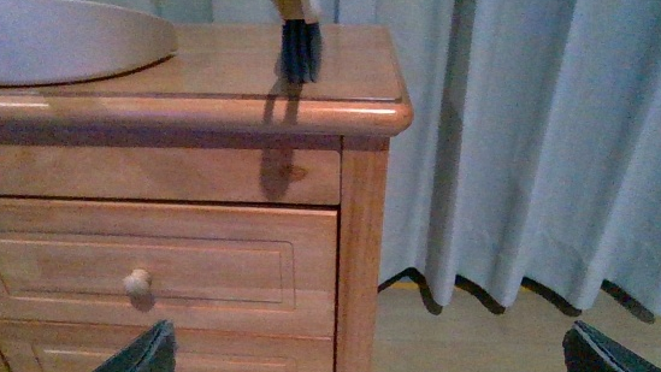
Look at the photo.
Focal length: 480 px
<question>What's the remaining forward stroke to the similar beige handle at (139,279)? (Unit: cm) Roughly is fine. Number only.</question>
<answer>28</answer>
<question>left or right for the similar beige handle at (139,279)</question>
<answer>left</answer>
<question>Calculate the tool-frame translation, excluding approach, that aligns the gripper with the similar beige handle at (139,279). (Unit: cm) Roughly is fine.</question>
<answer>left 18, then down 19</answer>
